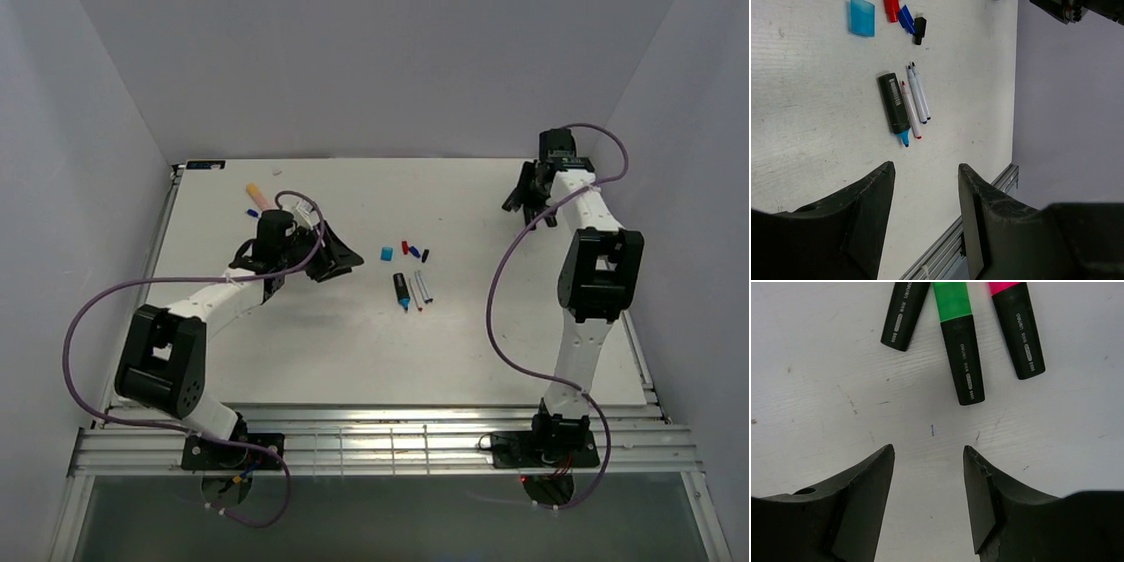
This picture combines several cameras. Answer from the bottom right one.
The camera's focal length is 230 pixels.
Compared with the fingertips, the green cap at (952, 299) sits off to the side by 17 mm right.
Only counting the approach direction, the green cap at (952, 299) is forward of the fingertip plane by 108 mm.
